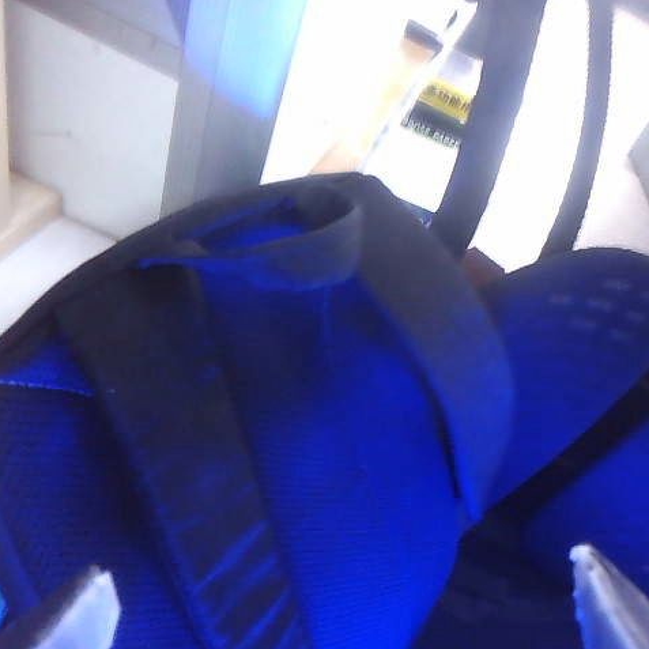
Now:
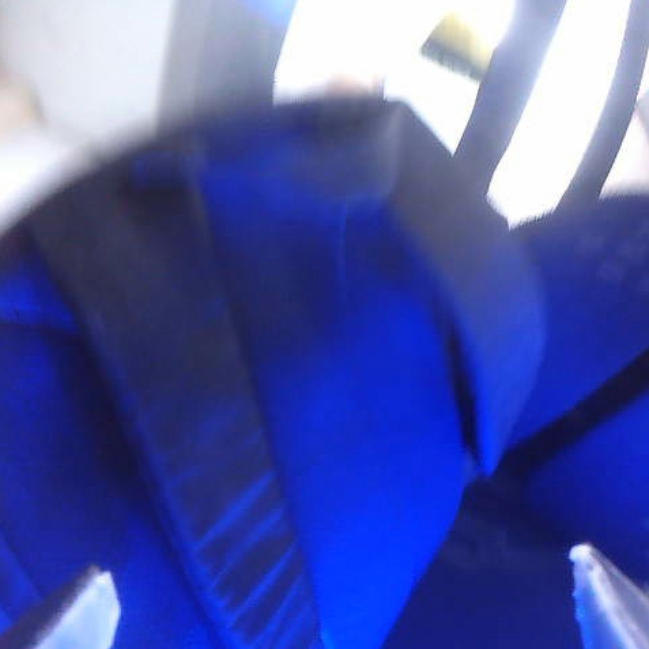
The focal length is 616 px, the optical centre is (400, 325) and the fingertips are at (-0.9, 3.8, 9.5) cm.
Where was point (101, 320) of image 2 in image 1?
[113, 388]
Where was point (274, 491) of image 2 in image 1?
[269, 537]
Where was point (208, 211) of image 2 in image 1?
[205, 289]
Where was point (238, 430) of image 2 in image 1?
[234, 481]
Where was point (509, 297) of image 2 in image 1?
[474, 353]
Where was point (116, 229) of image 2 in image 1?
[125, 309]
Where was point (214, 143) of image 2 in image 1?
[206, 233]
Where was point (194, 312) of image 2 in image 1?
[193, 378]
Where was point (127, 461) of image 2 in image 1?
[135, 512]
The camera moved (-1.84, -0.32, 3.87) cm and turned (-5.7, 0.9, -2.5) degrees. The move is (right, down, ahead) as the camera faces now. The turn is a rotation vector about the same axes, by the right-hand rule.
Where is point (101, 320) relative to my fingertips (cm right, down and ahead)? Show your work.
Match in image 1: (113, 388)
Lens distortion: small
Without the rotation = (113, 388) rotated by (5.7, -0.9, 2.5) degrees = (101, 314)
Parallax in y = 314 − 320 = -6 px, too small to triangulate
Depth ≈ 20.9 cm
Right of the camera = (x − centre x) × depth ÷ focal length = (101 − 400) × 20.9 ÷ 616 = -10.1 cm
Down from the camera = (y − centre y) × depth ÷ focal length = (320 − 325) × 20.9 ÷ 616 = -0.2 cm
Offset = (right, down, depth) − fingertips = (-10.1, -0.2, 20.9) − (-0.9, 3.8, 9.5) = (-9.2, -4.0, 11.4) cm
Would closing now pinch that exact spot? no
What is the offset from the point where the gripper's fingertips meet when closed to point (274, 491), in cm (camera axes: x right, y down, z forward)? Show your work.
Match in image 1: (269, 537)
Lens distortion: small
Without the rotation = (269, 537) rotated by (5.7, -0.9, 2.5) degrees = (255, 465)
Parallax in y = 465 − 491 = -26 px
Pixels from centre = 465 − 325 = 140 px
Depth = (focal length × move down − pixels from centre × move ahead) ÷ parallax = (616 × (-0.32) − 140 × 3.87) ÷ (-26) = (-197.12 − 541.8) ÷ (-26) = -738.92 ÷ (-26) = 28.4 cm
Right of the camera = (x − centre x) × depth ÷ focal length = (274 − 400) × 28.4 ÷ 616 = -5.8 cm
Down from the camera = (y − centre y) × depth ÷ focal length = (491 − 325) × 28.4 ÷ 616 = 7.7 cm
Offset = (right, down, depth) − fingertips = (-5.8, 7.7, 28.4) − (-0.9, 3.8, 9.5) = (-4.9, 3.9, 18.9) cm
Would closing now pinch that exact spot? no
